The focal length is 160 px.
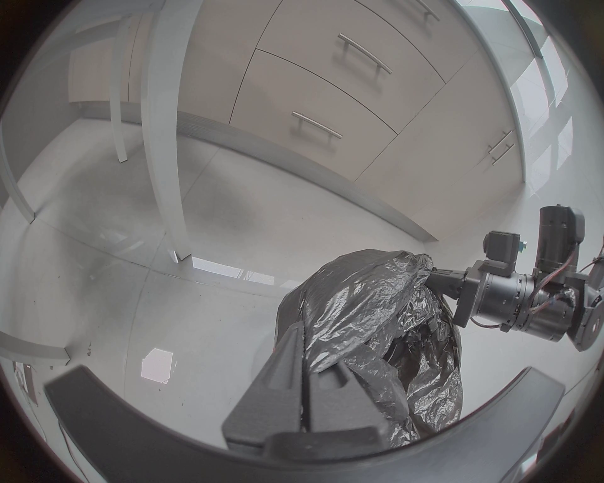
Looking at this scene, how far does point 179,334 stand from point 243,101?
54.8 cm

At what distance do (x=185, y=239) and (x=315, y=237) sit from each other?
343 millimetres

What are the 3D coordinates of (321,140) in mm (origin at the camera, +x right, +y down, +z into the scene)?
(61, -303, 436)

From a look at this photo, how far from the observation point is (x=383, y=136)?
406mm

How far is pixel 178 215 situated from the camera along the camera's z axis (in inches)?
7.43

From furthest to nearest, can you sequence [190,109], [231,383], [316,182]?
[316,182]
[190,109]
[231,383]

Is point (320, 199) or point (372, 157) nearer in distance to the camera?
point (372, 157)

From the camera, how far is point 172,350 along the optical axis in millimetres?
196

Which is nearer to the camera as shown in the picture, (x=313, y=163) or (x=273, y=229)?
(x=273, y=229)

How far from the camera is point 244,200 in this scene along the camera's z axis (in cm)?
42.9

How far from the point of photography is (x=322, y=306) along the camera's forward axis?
7.6 cm

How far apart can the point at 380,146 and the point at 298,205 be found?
1.077ft

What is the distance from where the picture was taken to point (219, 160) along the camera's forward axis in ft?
1.503

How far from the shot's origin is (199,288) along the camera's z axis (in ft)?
0.897

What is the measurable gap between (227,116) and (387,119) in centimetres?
45.3

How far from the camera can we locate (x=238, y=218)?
1.287 ft

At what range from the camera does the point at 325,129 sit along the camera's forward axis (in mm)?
387

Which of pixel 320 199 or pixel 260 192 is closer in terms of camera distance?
pixel 260 192

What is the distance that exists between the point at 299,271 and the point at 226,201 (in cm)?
26.5

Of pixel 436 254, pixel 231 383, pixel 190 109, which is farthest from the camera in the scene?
pixel 436 254

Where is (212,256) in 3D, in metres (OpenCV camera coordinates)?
(-0.185, 0.029, 0.317)

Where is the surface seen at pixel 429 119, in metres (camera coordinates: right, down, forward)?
(0.384, -0.365, 0.330)

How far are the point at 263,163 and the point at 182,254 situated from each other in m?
0.428
